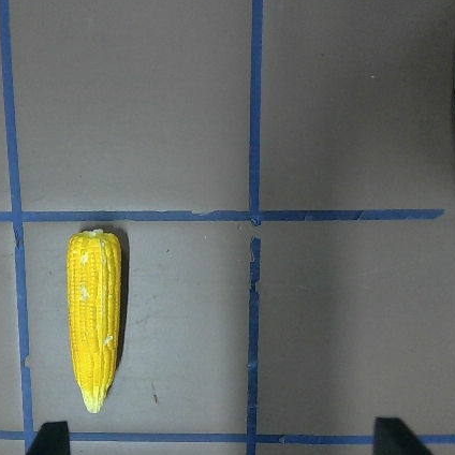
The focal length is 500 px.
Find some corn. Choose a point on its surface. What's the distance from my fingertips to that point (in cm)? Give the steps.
Where the fingertips would meet: pixel (217, 431), depth ≈ 16.0 cm
Corn: pixel (93, 259), depth ≈ 46.7 cm
Forward = object depth - fingertip depth = 46.7 - 16.0 = 30.7 cm
Right of the fingertips ≈ -9.2 cm
Down from the fingertips ≈ -5.2 cm
Straight-line distance = √(forward² + right² + down²) = √(30.7² + (-9.2)² + (-5.2)²) = 32.5 cm
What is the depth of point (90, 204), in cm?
50.5
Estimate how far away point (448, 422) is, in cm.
52.8
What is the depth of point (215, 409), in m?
0.536
